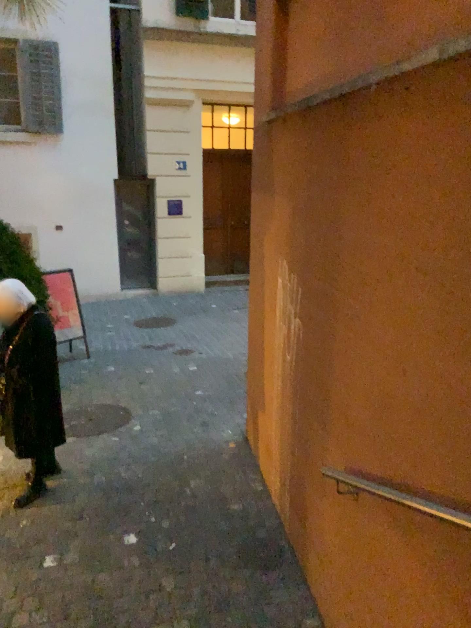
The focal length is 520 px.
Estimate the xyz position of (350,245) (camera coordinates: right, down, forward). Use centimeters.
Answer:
(47, -25, 210)

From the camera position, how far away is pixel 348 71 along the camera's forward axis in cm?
227

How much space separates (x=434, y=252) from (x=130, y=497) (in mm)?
2827

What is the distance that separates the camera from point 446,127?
1.44m

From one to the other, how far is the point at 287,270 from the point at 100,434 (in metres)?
2.41

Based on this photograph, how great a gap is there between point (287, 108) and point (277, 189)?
486 millimetres

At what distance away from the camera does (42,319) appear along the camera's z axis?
3.51 metres

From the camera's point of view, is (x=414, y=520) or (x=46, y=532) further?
(x=46, y=532)

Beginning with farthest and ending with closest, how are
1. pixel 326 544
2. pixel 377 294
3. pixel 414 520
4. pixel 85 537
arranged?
pixel 85 537, pixel 326 544, pixel 377 294, pixel 414 520

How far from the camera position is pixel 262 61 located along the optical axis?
356cm

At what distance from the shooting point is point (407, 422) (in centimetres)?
169

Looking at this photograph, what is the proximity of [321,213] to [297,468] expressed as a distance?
1.45 metres

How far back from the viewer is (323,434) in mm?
2471

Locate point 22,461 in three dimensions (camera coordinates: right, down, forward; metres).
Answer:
(-1.58, 1.15, 3.89)

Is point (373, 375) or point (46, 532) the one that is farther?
point (46, 532)

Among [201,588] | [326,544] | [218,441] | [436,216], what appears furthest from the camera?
[218,441]

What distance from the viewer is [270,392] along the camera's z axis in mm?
3490

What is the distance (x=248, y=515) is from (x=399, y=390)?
2032mm

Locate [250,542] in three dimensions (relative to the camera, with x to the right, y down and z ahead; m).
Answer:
(0.09, 1.41, 3.15)

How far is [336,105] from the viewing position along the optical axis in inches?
86.1

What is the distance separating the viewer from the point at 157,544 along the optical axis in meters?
3.12

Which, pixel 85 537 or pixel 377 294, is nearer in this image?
pixel 377 294

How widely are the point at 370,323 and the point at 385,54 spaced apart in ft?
3.35
